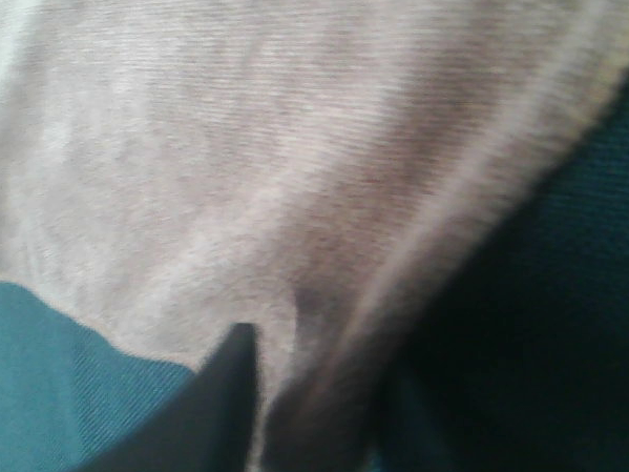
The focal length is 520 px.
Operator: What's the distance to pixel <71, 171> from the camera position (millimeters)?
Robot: 186 millimeters
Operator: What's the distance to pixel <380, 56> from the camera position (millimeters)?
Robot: 103 millimeters
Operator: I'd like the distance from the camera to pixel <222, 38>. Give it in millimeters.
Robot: 128 millimeters
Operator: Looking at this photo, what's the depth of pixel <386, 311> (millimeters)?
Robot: 105 millimeters
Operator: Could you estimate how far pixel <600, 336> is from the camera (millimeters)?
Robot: 92 millimeters
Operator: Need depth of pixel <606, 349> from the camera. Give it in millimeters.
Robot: 92 millimeters
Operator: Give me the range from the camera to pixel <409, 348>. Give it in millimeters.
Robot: 107 millimeters
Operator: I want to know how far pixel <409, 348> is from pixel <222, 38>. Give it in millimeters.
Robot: 85 millimeters
